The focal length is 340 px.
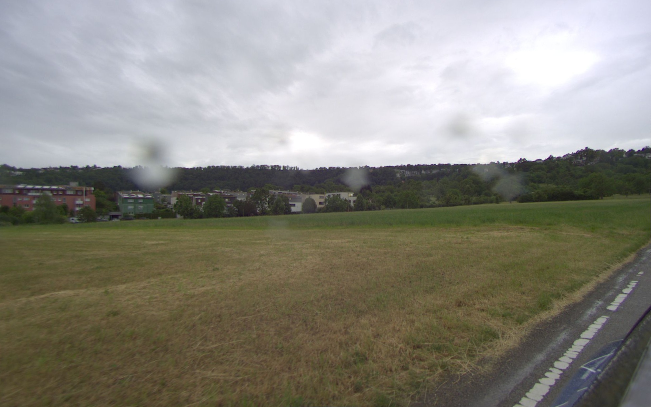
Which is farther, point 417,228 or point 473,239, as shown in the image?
point 417,228

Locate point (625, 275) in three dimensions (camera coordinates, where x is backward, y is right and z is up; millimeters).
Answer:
(-7124, 6435, -1545)

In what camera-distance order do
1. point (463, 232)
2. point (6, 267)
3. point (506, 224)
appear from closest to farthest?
point (6, 267)
point (463, 232)
point (506, 224)

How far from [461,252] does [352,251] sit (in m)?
3.00

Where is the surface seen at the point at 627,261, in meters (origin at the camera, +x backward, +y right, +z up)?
(-8.66, 7.89, -1.53)

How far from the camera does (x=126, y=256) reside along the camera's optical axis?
10.2 meters

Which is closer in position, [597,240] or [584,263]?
[584,263]

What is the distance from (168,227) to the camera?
25411 millimetres

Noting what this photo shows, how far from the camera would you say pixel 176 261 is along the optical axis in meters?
8.87

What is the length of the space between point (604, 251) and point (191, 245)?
13403 mm

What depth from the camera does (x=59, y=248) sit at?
12.9 m

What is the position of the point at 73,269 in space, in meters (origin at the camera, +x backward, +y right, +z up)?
(-7.91, -5.81, -1.59)

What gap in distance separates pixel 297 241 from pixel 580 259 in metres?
8.92

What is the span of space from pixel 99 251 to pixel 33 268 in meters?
3.61

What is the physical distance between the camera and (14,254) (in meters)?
11.7

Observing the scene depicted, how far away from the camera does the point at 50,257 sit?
35.0 feet

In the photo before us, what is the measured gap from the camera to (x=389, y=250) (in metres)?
10.00

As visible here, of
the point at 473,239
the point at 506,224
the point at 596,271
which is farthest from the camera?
the point at 506,224

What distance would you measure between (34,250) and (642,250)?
2097 cm

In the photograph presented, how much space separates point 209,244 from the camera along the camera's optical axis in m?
13.2

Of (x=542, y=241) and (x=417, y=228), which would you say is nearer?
(x=542, y=241)

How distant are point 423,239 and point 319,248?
13.8ft

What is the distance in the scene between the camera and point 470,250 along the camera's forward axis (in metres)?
9.28
